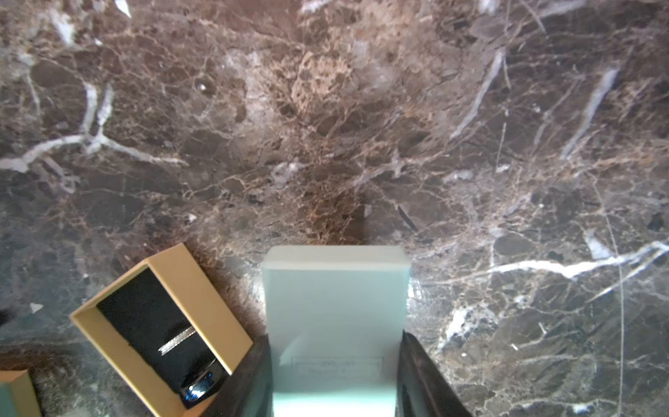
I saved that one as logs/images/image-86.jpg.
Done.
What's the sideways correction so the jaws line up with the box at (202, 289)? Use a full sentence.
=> In the left-right direction, the box at (202, 289) is displaced from the claw by 6.9 cm to the left.
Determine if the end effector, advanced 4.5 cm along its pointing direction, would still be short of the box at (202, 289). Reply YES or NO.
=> NO
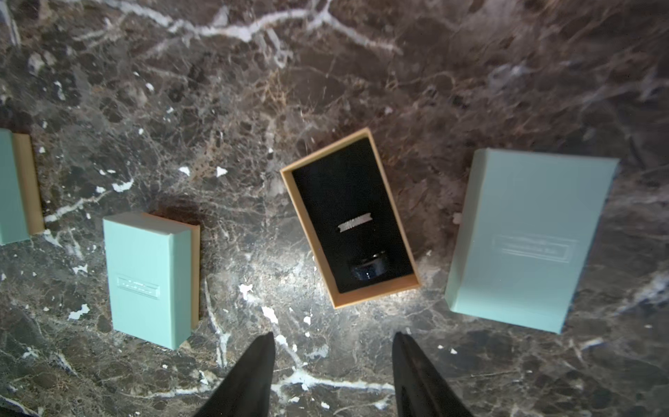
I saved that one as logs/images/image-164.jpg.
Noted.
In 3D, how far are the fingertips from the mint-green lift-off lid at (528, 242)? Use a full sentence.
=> The mint-green lift-off lid at (528, 242) is located 10.2 cm from the end effector's fingertips.
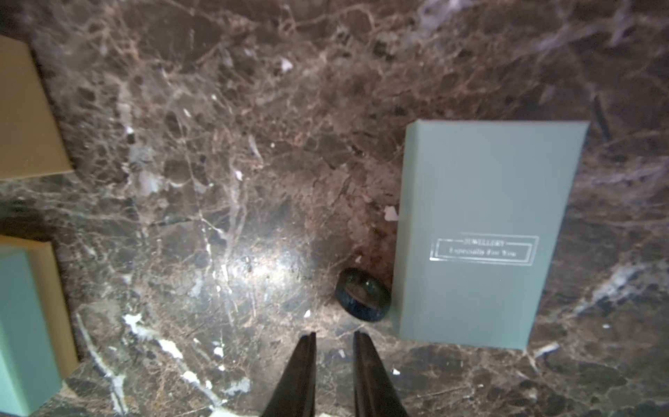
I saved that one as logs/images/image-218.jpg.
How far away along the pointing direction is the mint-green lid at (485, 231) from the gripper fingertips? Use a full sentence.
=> The approach depth from the fingertips to the mint-green lid at (485, 231) is about 0.8 cm.
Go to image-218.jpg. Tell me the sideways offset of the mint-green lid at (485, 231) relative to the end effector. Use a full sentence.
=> Seen from the wrist camera, the mint-green lid at (485, 231) is offset from the fingertips by 5.3 cm to the right.
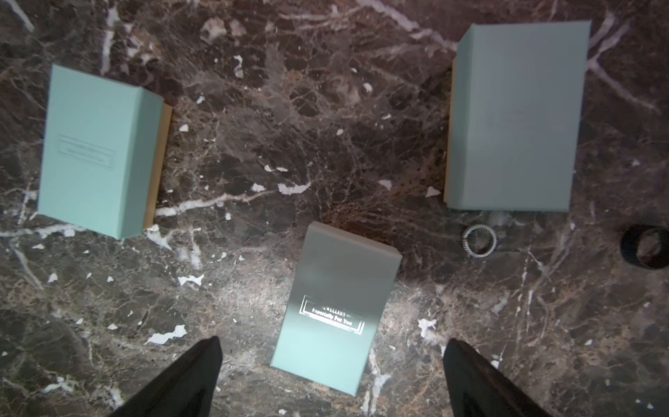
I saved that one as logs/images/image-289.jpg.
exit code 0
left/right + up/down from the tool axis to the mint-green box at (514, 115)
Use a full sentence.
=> The gripper is lined up with the mint-green box at (514, 115) once it moves 8.7 cm to the right and 7.7 cm up.
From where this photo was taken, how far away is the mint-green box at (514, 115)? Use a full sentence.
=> The camera is separated from the mint-green box at (514, 115) by 11.2 cm.
